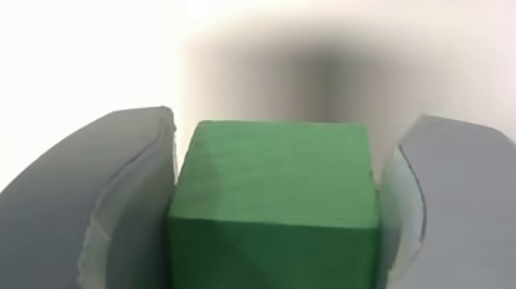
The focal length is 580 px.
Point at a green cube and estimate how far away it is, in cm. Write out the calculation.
Position in the image: (275, 230)
Edge pixels: (168, 231), (378, 231)
Span in the image = 378 - 168 = 210 px
Actual span ≈ 3.7 cm
Distance = focal length · actual span / span in the image = 580 · 3.7 / 210 = 10.2 cm
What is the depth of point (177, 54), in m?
0.272
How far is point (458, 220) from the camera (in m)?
0.075
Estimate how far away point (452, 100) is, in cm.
26.1
